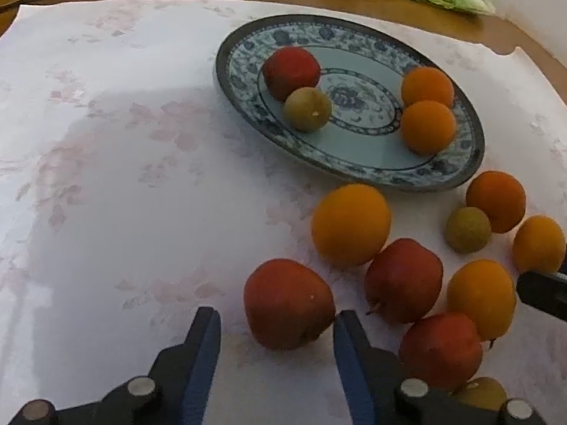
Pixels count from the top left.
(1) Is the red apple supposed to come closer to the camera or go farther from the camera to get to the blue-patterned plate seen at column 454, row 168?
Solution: farther
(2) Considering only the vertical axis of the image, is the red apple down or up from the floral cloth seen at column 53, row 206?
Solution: down
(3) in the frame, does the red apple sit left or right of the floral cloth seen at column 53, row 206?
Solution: right
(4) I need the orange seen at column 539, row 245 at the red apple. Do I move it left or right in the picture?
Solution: left
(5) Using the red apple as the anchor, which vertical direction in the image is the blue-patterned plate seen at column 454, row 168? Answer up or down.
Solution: up
